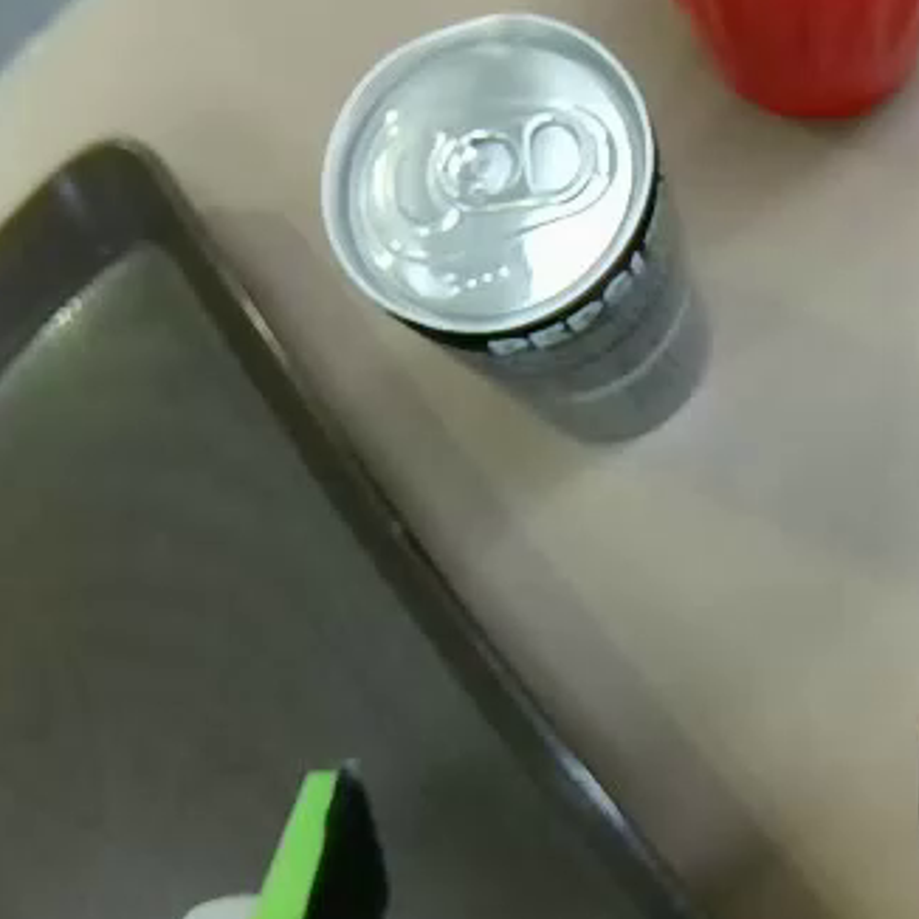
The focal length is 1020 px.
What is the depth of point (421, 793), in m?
0.23
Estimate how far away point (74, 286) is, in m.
0.28
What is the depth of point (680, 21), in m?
0.27
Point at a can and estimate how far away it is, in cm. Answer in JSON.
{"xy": [497, 198], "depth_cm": 14.5}
